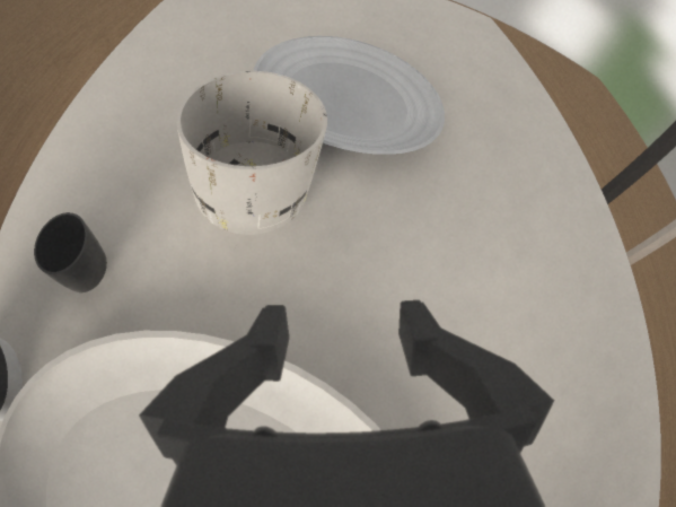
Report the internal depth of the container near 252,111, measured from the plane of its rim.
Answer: 6 cm.
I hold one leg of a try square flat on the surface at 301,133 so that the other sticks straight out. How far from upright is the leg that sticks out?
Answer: 89 deg.
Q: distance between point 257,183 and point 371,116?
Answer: 16 cm.
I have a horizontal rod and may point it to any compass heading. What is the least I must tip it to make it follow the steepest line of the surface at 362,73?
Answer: 1 deg.
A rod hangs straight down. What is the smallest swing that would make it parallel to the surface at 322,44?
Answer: 59 deg.
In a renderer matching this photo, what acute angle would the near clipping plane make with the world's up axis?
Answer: 61 deg.
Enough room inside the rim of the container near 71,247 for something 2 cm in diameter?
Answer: Yes.
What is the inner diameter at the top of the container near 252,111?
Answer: 8 cm.
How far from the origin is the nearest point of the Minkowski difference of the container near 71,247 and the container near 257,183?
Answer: 7 cm.
